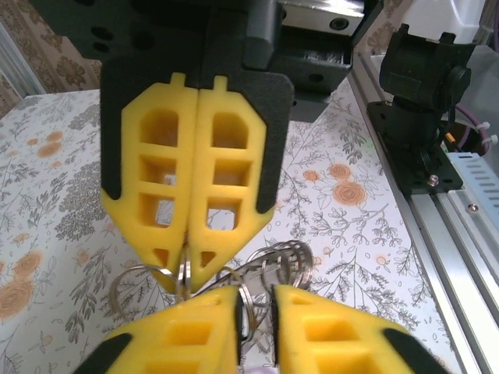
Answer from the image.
[request] how far ahead along the gripper direction is the metal rail at <456, 218>
(A) 14.3 in
(B) 8.6 in
[reply] (B)
[request] Relative to my gripper, is the metal rail at <456, 218> on the left or the right?
(A) right
(B) left
[reply] (A)
